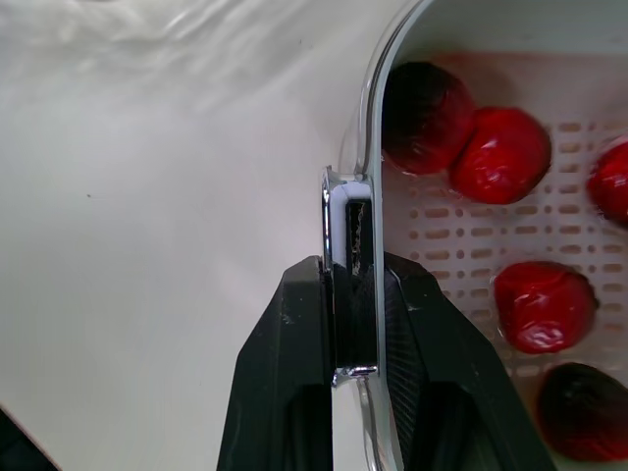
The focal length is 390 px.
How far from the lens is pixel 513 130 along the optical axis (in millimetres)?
105

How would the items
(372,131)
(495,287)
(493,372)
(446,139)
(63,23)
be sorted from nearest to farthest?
(493,372) < (372,131) < (446,139) < (495,287) < (63,23)

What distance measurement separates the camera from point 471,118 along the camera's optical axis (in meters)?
0.106

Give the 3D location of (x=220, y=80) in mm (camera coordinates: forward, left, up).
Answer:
(157, 39, 64)

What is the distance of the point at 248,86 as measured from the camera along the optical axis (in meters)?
0.157

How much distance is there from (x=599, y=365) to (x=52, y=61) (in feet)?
0.772

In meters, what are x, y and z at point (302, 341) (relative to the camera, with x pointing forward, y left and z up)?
(0.064, 0.002, -0.017)

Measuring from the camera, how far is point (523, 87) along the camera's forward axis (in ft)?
0.418

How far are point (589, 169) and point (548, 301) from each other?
5.4cm

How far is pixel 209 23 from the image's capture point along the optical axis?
0.508 feet

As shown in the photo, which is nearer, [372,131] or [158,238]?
[372,131]

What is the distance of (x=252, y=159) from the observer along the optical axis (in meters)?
0.159

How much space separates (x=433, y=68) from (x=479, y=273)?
0.230ft

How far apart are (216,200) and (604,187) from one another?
5.44 inches

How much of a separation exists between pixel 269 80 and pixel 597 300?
148mm

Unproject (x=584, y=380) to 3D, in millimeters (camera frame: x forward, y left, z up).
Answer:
(119, -84, -45)

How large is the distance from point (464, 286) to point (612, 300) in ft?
0.179

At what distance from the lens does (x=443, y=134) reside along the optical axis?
0.103 m

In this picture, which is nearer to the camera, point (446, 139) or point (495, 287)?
point (446, 139)

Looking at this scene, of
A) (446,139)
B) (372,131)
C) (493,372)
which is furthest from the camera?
(446,139)

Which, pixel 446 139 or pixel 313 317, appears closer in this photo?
pixel 313 317

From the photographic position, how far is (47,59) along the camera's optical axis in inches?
5.96

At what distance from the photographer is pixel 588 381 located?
0.119 m
